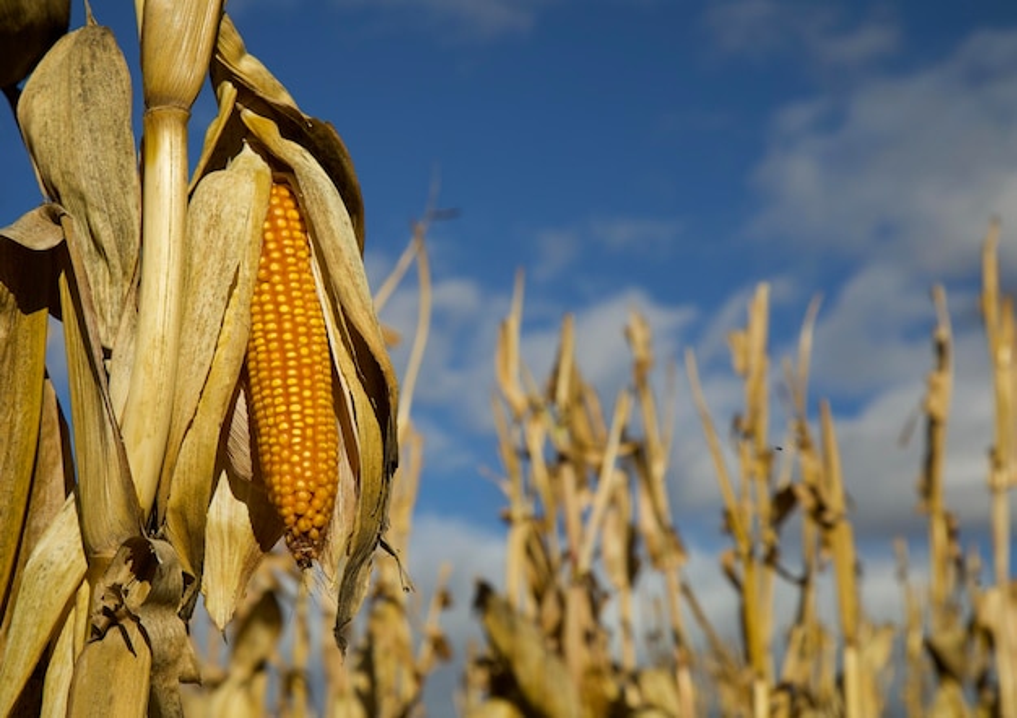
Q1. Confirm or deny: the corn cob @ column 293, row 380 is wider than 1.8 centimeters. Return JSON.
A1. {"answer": true}

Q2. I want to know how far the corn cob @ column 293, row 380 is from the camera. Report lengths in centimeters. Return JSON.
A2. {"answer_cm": 63.7}

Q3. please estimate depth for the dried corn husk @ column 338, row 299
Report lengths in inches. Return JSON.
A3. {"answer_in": 26.2}

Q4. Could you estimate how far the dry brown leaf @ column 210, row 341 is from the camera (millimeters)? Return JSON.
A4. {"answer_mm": 632}

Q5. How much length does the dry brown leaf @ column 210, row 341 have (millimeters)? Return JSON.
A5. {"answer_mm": 186}

